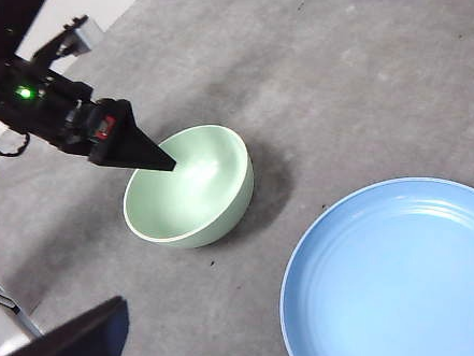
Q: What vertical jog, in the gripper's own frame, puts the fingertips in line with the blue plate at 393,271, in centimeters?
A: Shift 13.1 centimeters down.
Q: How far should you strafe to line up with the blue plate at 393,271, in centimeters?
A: 7.2 centimeters right, approximately.
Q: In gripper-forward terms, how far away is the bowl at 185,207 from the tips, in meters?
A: About 0.376 meters.
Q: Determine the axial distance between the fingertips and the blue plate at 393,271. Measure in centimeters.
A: The blue plate at 393,271: 24.4 centimeters.
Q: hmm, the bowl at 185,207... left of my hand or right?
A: Easy: left.
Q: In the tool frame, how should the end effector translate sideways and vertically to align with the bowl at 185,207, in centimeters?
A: Shift 12.9 centimeters left and 12.9 centimeters down.
